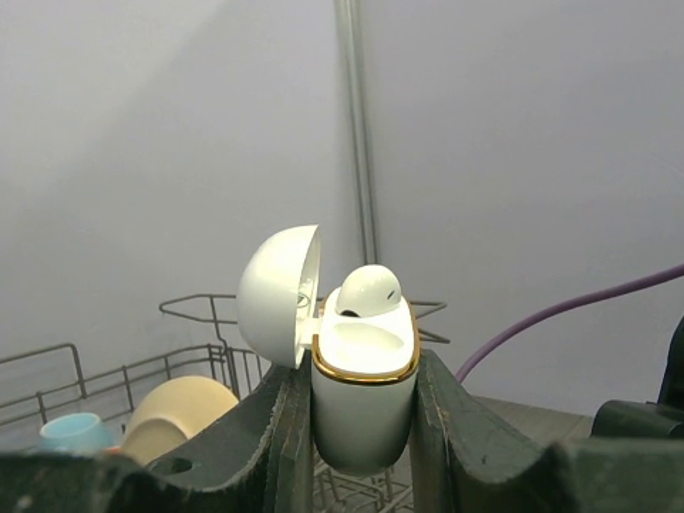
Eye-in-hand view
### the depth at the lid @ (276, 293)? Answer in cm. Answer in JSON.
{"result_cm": 10.7}

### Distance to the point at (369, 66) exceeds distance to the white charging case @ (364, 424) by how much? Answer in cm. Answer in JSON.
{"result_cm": 92.5}

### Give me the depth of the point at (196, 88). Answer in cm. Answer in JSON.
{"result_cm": 83.4}

